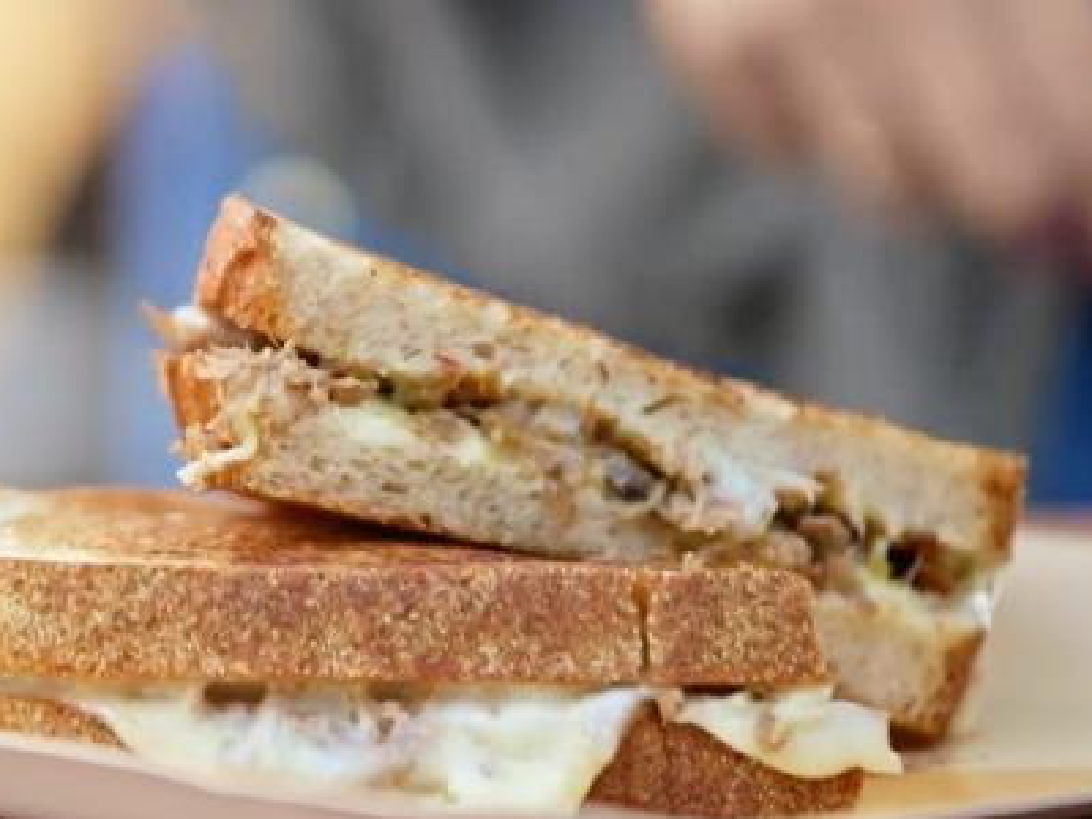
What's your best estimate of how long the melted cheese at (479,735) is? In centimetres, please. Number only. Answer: 9.4
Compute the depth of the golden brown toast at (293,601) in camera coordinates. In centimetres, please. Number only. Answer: 45.5
